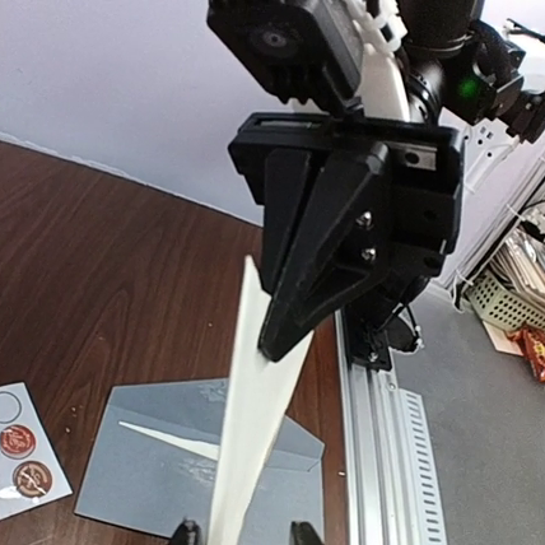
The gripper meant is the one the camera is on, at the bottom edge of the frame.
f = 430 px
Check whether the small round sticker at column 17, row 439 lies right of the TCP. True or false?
false
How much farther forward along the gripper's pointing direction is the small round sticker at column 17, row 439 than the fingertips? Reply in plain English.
Still 18.1 cm.
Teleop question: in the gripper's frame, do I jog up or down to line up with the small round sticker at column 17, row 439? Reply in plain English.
You'd move down.
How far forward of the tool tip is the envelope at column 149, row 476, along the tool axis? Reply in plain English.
19.2 cm from the fingertips.
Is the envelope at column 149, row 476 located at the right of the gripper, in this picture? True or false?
false
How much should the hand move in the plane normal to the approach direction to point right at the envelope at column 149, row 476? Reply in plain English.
You'd move 8.1 cm to the left and 17.5 cm down.
